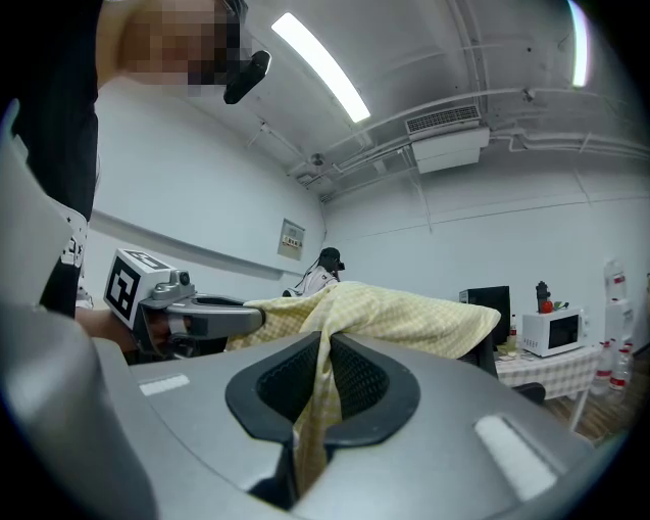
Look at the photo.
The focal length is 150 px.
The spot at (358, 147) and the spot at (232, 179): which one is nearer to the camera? The spot at (232, 179).
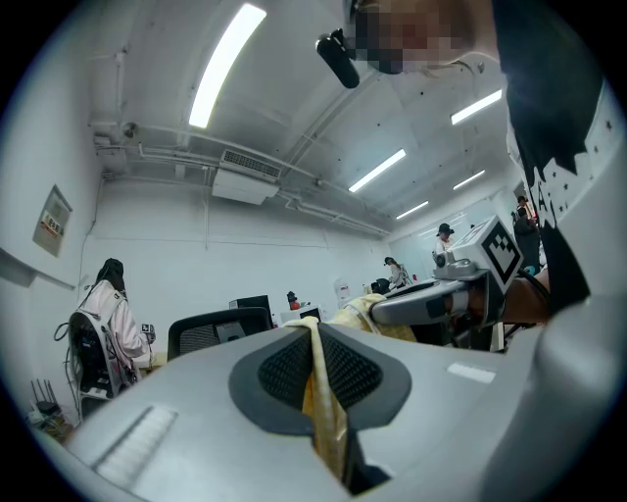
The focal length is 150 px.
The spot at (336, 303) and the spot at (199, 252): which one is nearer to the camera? The spot at (199, 252).
